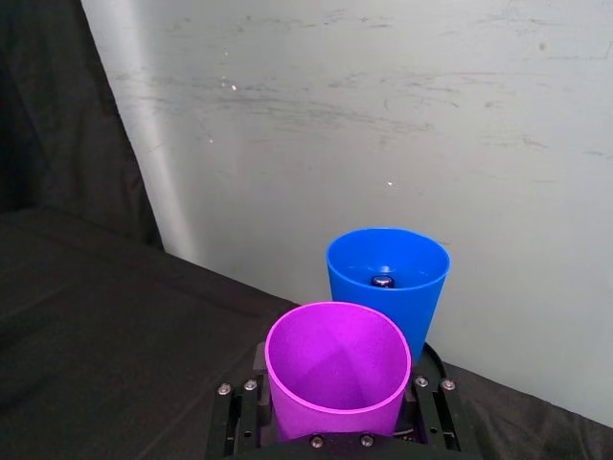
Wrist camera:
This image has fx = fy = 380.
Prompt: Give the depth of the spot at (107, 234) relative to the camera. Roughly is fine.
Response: 60 centimetres.

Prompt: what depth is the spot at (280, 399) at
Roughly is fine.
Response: 12 centimetres.

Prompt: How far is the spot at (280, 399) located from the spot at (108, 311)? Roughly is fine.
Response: 39 centimetres.

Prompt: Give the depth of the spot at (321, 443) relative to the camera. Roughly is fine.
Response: 10 centimetres.

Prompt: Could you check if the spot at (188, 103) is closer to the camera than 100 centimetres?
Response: Yes.

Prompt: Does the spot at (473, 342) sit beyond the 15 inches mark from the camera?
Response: Yes.

